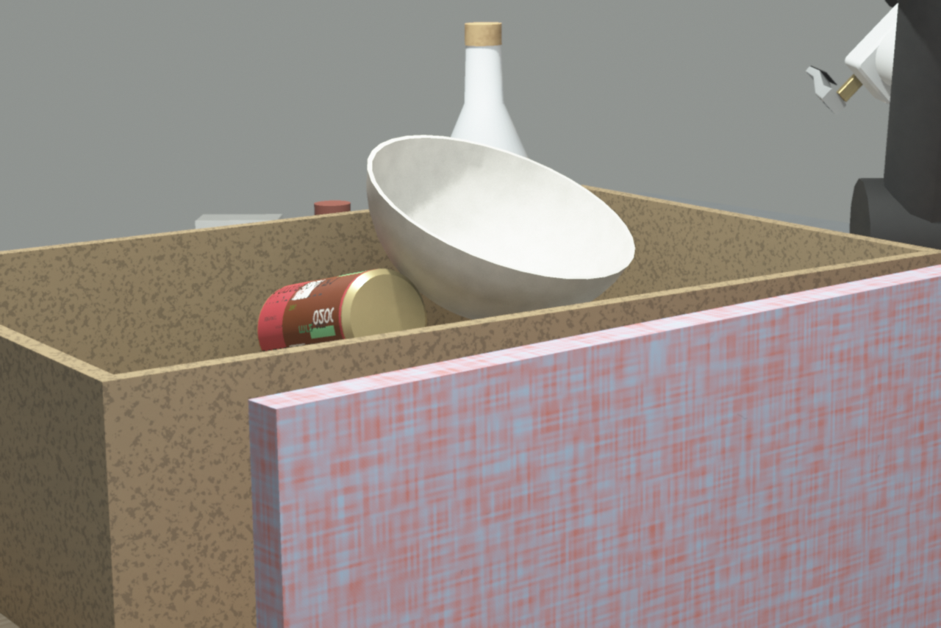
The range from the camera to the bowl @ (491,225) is 1.49 metres.
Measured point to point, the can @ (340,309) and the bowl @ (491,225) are 0.18 metres apart.
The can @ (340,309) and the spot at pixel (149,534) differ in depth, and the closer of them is the spot at pixel (149,534).
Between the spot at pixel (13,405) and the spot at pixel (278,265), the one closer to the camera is the spot at pixel (13,405).
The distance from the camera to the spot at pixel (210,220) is 3.14 metres.
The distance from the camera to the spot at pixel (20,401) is 1.14 metres.
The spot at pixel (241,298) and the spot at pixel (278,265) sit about 0.04 metres from each other.
